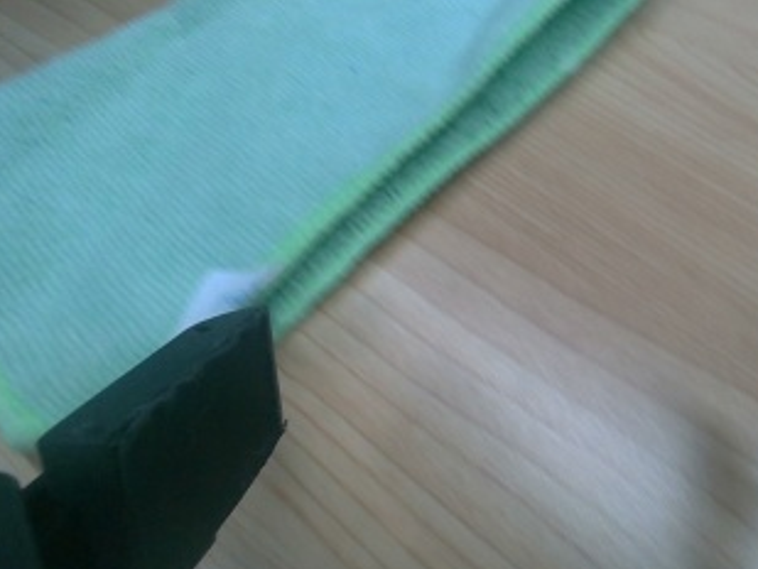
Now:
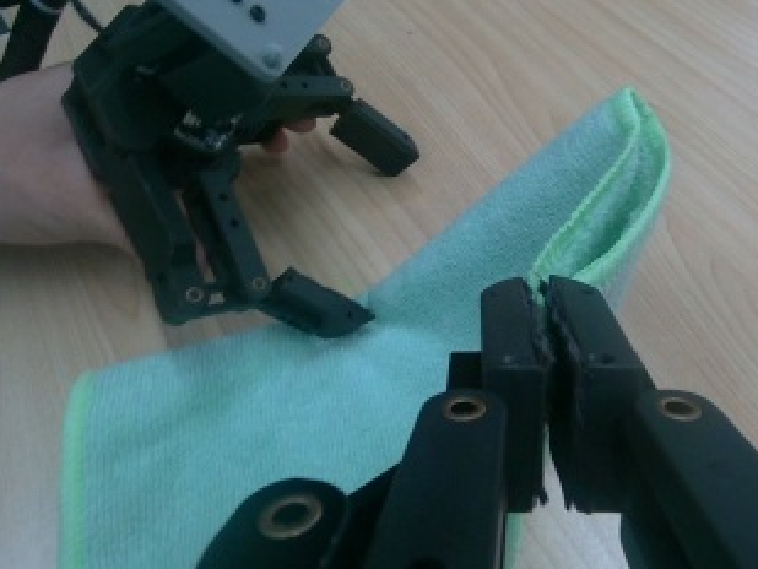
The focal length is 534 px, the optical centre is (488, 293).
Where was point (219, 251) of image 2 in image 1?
moved
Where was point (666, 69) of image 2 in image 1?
out of view
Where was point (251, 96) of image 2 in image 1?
out of view
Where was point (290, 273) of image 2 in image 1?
moved
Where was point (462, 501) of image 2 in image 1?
on the gripper
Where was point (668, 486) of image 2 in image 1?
on the gripper
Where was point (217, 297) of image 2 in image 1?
moved
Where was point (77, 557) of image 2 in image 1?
out of view
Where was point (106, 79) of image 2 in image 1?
moved
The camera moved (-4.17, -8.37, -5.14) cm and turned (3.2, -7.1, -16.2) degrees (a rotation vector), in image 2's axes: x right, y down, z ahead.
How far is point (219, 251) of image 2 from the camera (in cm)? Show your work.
In image 1: it moved, so can't triangulate
Depth: about 18.7 cm
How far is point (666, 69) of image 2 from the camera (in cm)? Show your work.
In image 1: out of view, so can't triangulate
Depth: about 33.0 cm
